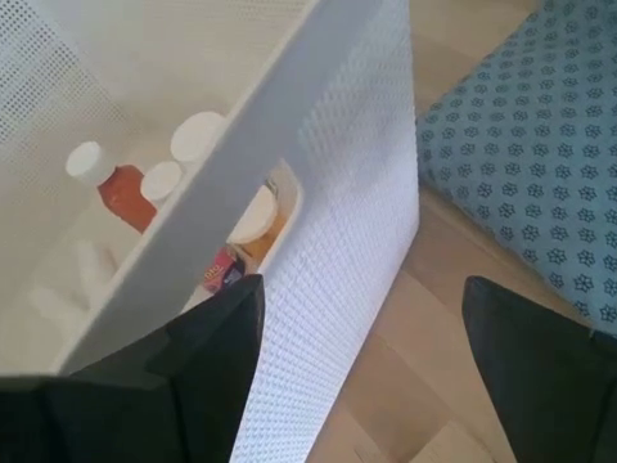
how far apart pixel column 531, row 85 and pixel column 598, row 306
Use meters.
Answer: 0.164
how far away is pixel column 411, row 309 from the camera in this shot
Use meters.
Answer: 0.283
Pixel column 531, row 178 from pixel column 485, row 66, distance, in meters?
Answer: 0.113
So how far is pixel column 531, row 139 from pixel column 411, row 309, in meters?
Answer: 0.139
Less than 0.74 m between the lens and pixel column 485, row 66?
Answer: Yes
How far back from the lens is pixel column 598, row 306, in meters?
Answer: 0.222
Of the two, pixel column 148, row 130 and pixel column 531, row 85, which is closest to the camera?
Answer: pixel column 531, row 85
